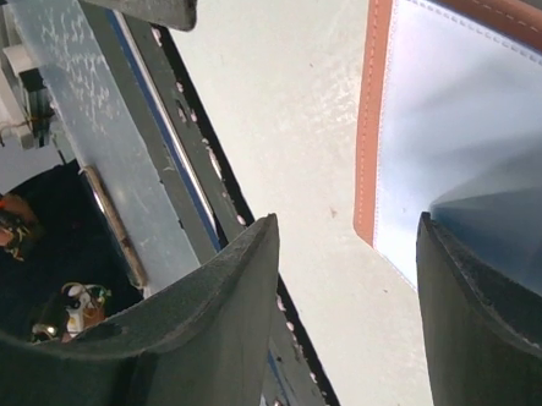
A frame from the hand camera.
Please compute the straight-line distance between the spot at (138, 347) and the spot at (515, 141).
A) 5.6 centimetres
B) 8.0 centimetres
B

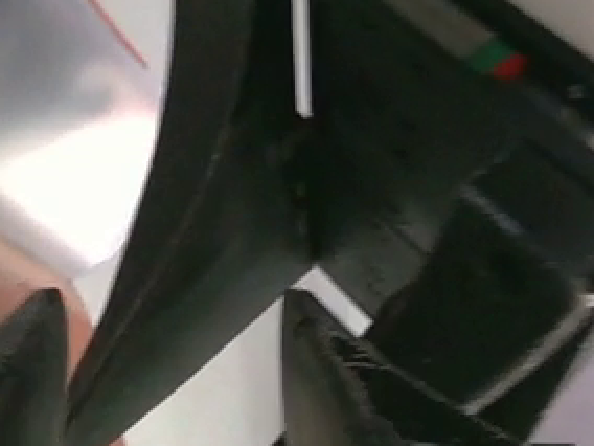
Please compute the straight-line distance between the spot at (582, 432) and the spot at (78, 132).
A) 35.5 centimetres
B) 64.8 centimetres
B

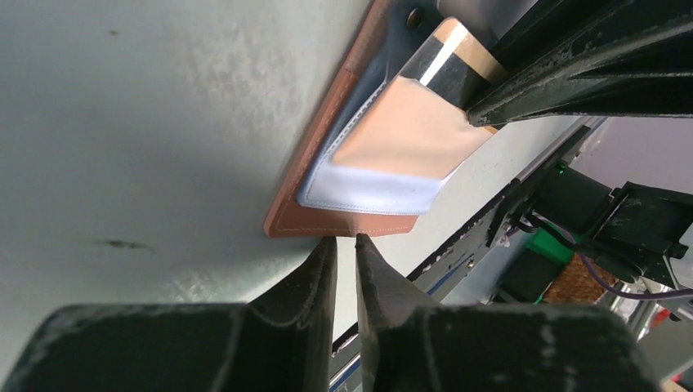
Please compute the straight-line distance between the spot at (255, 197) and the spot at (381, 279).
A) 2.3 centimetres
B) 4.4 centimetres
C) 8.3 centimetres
B

